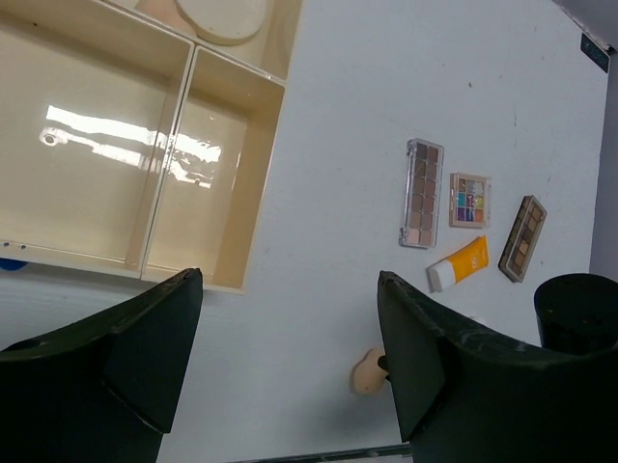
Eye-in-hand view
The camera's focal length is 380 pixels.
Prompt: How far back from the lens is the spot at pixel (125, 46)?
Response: approximately 27.8 centimeters

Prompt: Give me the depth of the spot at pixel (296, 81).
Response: approximately 38.3 centimeters

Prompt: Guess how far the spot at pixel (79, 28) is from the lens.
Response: approximately 26.6 centimeters

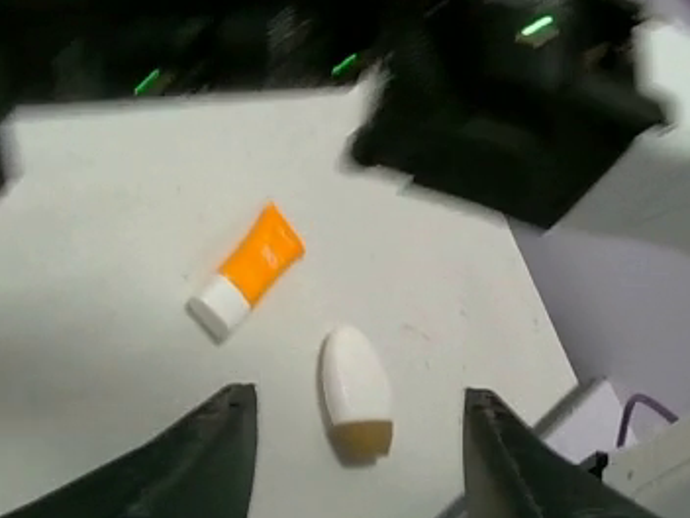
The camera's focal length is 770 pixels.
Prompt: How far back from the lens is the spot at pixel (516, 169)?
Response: approximately 23.2 centimeters

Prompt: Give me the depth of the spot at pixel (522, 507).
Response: approximately 8.4 centimeters

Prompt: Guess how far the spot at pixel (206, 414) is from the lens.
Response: approximately 12.7 centimeters

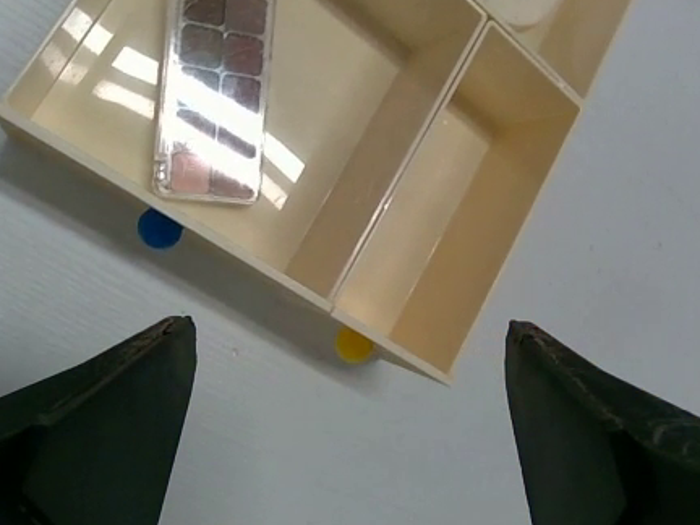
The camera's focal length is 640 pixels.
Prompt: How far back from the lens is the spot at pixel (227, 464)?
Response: approximately 33.7 centimeters

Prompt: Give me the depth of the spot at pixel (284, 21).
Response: approximately 33.8 centimeters

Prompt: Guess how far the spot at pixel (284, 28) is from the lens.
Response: approximately 33.8 centimeters

